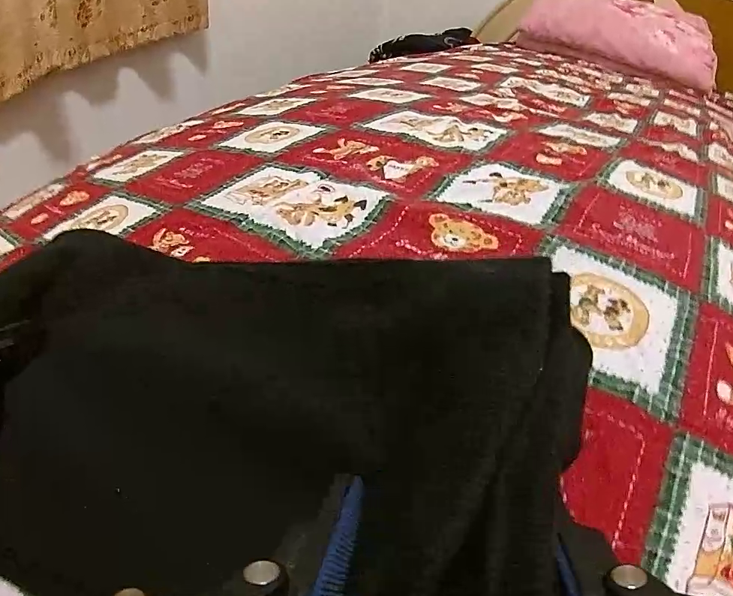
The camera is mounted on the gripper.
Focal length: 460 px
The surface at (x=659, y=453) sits 13.2 cm from the camera.
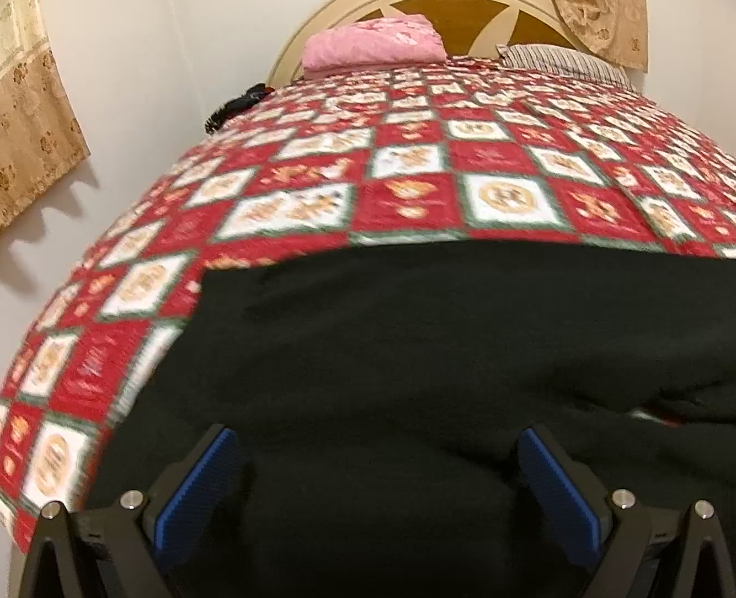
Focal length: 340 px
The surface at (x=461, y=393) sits 13.1 cm from the camera.
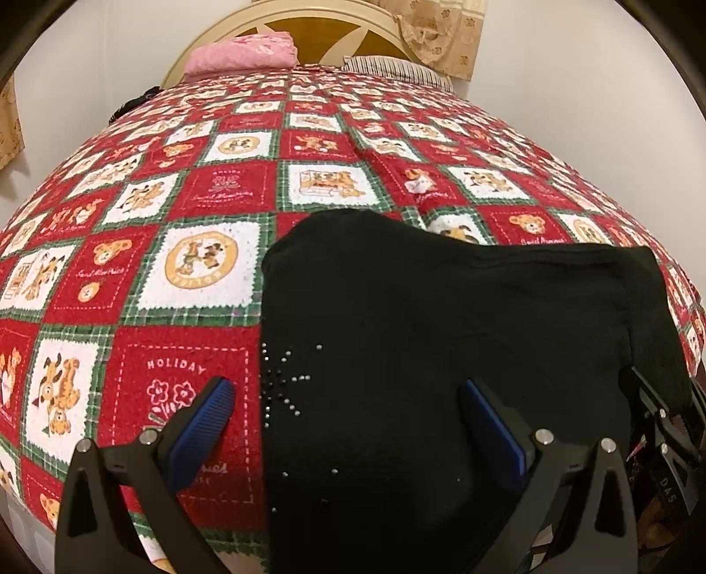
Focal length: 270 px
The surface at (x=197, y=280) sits 13.9 cm from the camera.
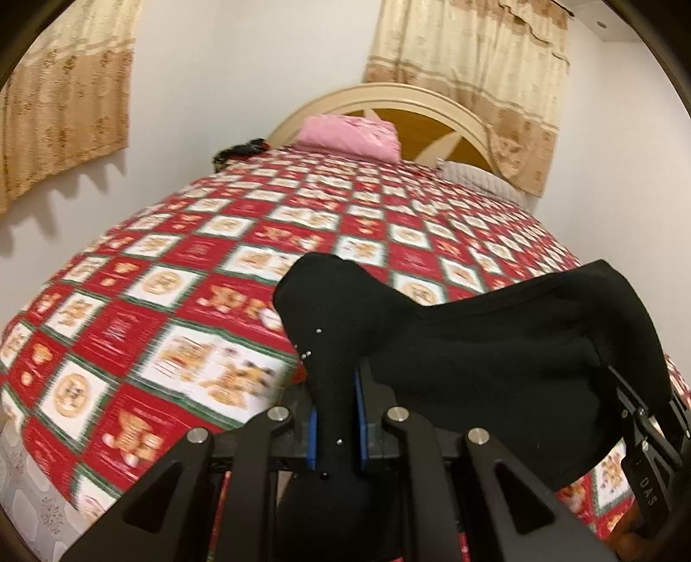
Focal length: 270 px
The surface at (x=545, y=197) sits 145.7 cm from the camera.
